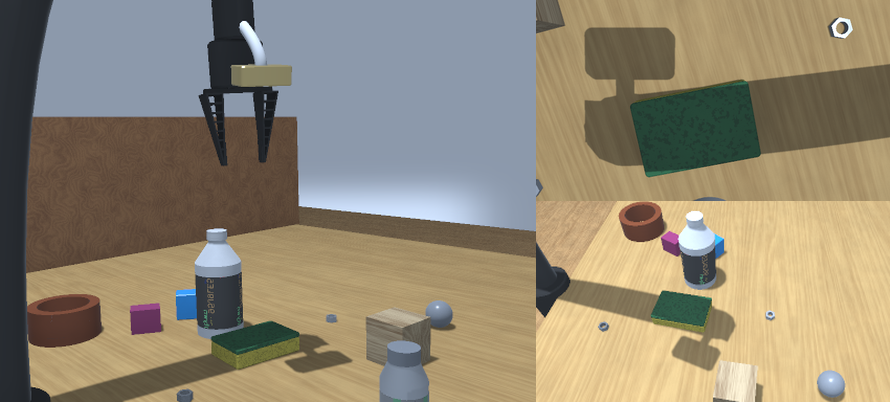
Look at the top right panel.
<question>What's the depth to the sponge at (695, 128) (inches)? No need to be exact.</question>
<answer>13 inches</answer>
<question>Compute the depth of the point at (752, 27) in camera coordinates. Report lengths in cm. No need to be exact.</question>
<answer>34 centimetres</answer>
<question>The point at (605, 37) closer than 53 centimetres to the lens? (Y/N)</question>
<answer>Y</answer>
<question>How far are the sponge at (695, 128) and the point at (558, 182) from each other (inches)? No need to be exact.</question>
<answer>6 inches</answer>
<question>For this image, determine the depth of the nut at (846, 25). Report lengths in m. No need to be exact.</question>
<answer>0.34 metres</answer>
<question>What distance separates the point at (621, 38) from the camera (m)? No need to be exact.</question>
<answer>0.34 metres</answer>
